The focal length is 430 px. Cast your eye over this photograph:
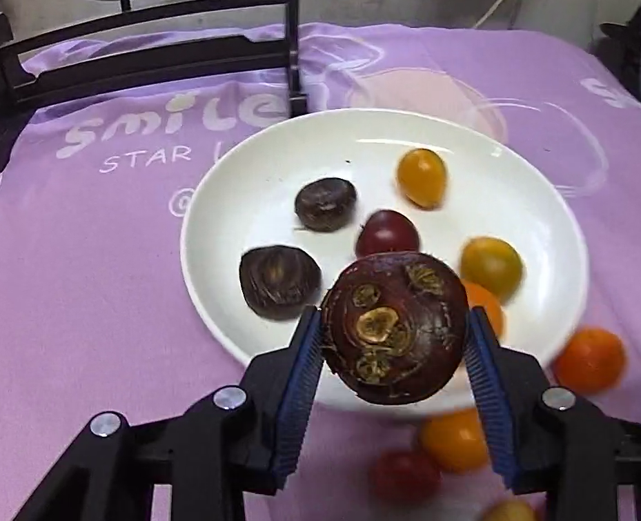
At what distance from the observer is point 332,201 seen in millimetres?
272

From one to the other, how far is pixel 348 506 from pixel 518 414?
138 mm

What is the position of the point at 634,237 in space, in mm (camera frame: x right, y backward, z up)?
(247, -270, 12)

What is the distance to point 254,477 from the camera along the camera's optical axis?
7.3 centimetres

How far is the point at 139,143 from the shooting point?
351 mm

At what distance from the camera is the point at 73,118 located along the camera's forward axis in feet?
1.309

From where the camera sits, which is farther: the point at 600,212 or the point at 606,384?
the point at 600,212

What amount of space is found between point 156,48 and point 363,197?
0.902 feet

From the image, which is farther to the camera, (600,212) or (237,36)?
(237,36)

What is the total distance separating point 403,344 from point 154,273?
21.0 cm

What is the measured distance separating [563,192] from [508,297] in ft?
0.460

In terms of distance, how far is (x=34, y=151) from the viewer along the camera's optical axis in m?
0.363

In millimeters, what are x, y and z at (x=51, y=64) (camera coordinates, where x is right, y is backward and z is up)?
(-387, -455, 249)

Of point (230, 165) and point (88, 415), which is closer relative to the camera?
point (88, 415)

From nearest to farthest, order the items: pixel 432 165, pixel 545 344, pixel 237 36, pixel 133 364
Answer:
pixel 545 344 < pixel 133 364 < pixel 432 165 < pixel 237 36

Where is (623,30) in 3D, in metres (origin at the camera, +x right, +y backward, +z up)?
(0.836, -0.837, 0.641)

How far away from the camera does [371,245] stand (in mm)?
239

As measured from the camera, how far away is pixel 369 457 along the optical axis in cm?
19.3

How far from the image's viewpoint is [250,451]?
7.5 cm

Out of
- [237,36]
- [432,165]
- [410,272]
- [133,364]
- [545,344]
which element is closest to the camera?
[410,272]

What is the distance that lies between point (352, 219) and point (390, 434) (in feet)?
0.488

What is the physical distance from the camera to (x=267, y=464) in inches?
2.83

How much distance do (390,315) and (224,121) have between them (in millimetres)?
321
